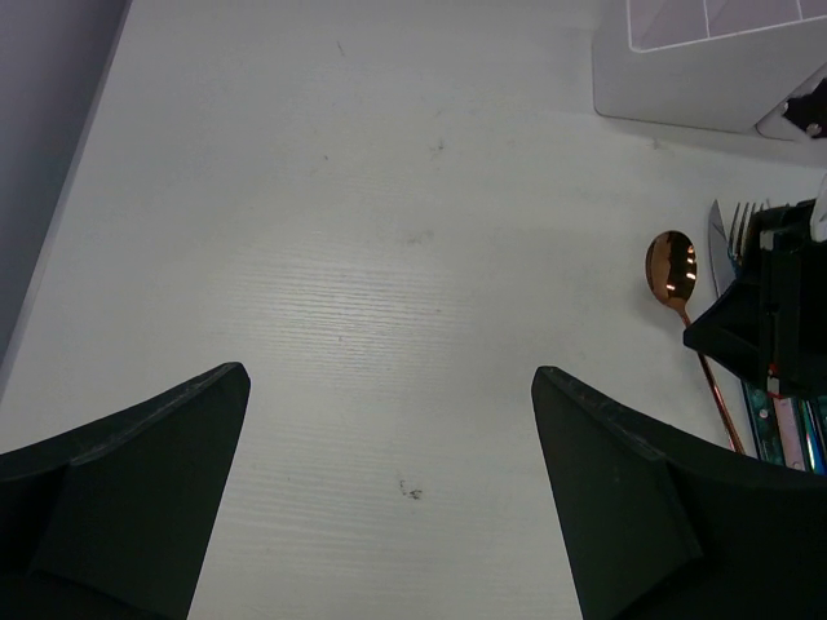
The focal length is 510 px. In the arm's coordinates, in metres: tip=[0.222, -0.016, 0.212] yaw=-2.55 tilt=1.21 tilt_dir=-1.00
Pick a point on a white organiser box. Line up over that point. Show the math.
White organiser box: at (693, 63)
Going straight down, the gripper lands at: (380, 441)
Error right in the picture ≈ 0.228 m
Error up in the picture ≈ 0.271 m
Picture right, in the arm's axes = (cos(yaw), sin(yaw)) = (cos(-2.55), sin(-2.55)) = (-0.830, -0.558)
Picture up, in the arm's axes = (-sin(yaw), cos(yaw)) = (0.558, -0.830)
Move = error right × picture right + error up × picture up = 0.228 × (-0.830, -0.558) + 0.271 × (0.558, -0.830) = (-0.038, -0.352) m
Goal = tip + move = (0.222, -0.016) + (-0.038, -0.352) = (0.184, -0.368) m
Length of the move = √((-0.038)² + (-0.352)²) = 0.354 m
Lined up before moving (within 0.02 m)? 0.354 ≥ 0.02, so no
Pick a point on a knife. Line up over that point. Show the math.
Knife: at (759, 403)
Going straight down, the gripper lands at: (380, 441)
Error right in the picture ≈ 0.271 m
Error up in the picture ≈ 0.027 m
Picture right, in the arm's axes = (cos(yaw), sin(yaw)) = (cos(-2.55), sin(-2.55)) = (-0.830, -0.558)
Picture up, in the arm's axes = (-sin(yaw), cos(yaw)) = (0.558, -0.830)
Move = error right × picture right + error up × picture up = 0.271 × (-0.830, -0.558) + 0.027 × (0.558, -0.830) = (-0.210, -0.174) m
Goal = tip + move = (0.222, -0.016) + (-0.210, -0.174) = (0.012, -0.190) m
Length of the move = √((-0.210)² + (-0.174)²) = 0.273 m
Lined up before moving (within 0.02 m)? 0.273 ≥ 0.02, so no
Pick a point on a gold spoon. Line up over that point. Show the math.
Gold spoon: at (669, 255)
Going straight down, the gripper lands at: (380, 441)
Error right in the picture ≈ 0.202 m
Error up in the picture ≈ 0.126 m
Picture right, in the arm's axes = (cos(yaw), sin(yaw)) = (cos(-2.55), sin(-2.55)) = (-0.830, -0.558)
Picture up, in the arm's axes = (-sin(yaw), cos(yaw)) = (0.558, -0.830)
Move = error right × picture right + error up × picture up = 0.202 × (-0.830, -0.558) + 0.126 × (0.558, -0.830) = (-0.097, -0.217) m
Goal = tip + move = (0.222, -0.016) + (-0.097, -0.217) = (0.125, -0.233) m
Length of the move = √((-0.097)² + (-0.217)²) = 0.238 m
Lined up before moving (within 0.02 m)? 0.238 ≥ 0.02, so no
